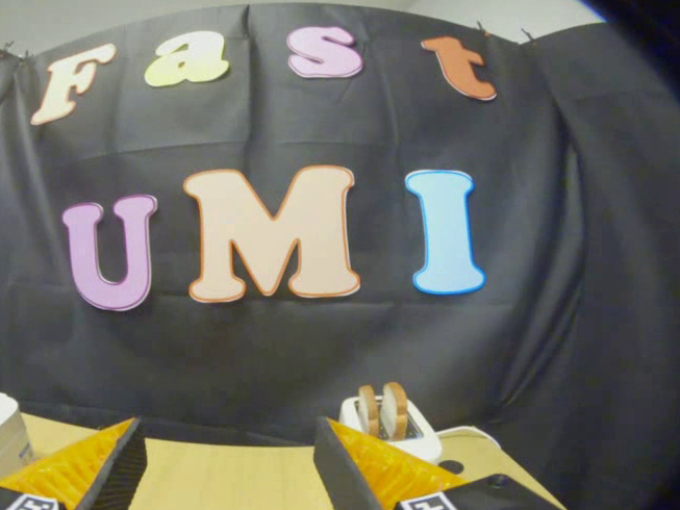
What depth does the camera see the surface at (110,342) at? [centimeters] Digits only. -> 62.6
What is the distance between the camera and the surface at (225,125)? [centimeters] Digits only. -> 70.6
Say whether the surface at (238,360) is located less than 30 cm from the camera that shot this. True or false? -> false
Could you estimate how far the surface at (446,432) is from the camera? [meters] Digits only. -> 0.632
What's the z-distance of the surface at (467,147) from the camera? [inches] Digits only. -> 31.0
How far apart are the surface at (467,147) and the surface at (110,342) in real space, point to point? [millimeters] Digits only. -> 1044
